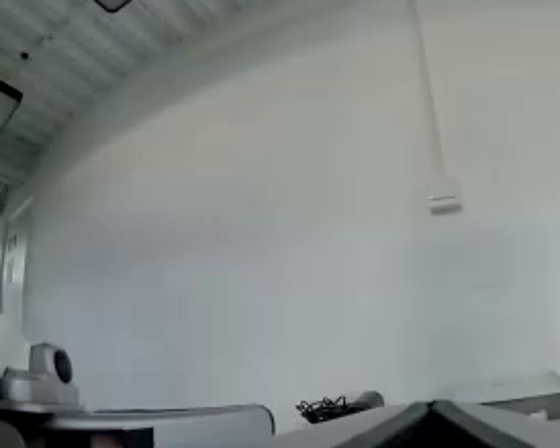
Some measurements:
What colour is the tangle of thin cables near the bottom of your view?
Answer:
The tangled cables are black.
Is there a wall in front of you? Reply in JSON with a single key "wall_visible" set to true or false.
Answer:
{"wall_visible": true}
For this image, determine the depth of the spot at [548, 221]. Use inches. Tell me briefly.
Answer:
Depth: 22.2 in.
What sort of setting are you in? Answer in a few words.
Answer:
An indoor room with pale walls
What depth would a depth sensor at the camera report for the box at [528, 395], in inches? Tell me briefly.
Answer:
Approximately 15.9 in.
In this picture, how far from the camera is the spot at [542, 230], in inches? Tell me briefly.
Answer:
Maybe 22.5 in.
